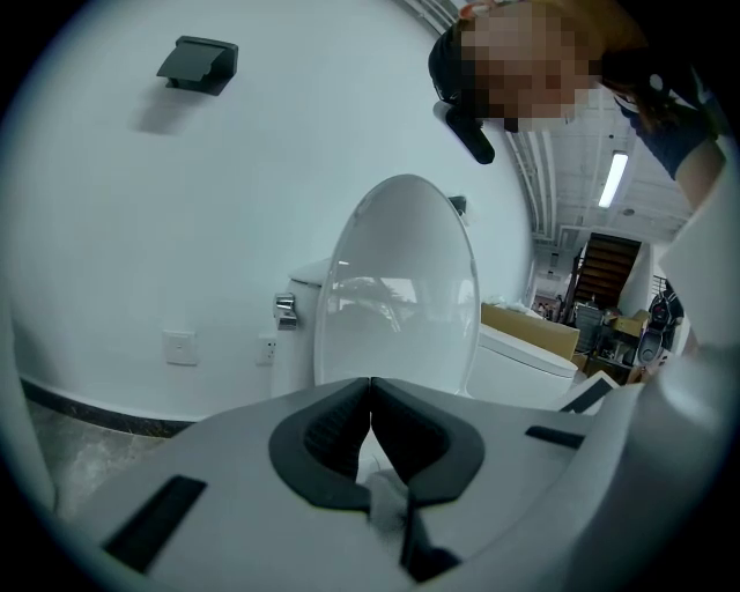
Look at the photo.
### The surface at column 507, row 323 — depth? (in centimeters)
115.9

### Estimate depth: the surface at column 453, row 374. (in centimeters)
33.5

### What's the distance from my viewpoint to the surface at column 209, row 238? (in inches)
13.1

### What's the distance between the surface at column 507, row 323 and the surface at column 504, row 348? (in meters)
0.561

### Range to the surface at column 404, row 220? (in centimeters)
25.9

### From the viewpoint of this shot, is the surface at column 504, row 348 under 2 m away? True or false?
True

